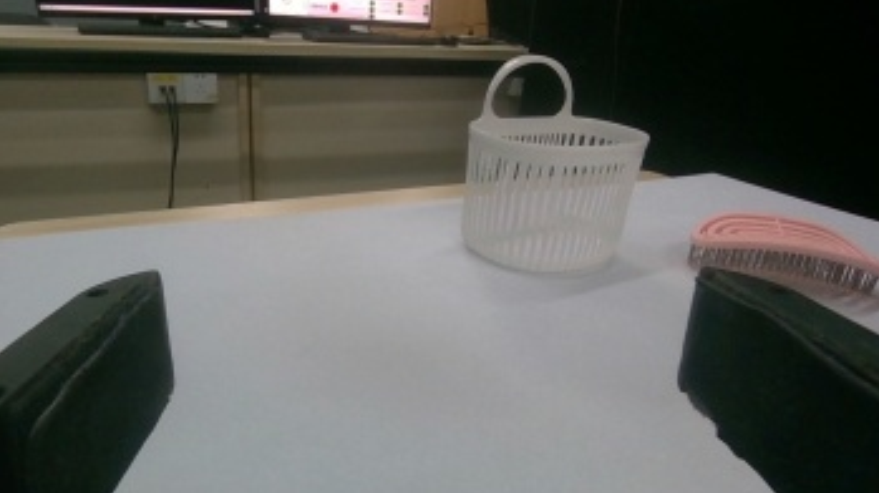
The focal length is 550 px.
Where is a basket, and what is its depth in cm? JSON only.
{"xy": [552, 164], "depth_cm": 35.8}
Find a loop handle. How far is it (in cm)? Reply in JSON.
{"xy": [525, 61], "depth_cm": 42.2}
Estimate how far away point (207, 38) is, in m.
1.501
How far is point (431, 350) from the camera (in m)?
0.303
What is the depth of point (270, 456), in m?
0.227
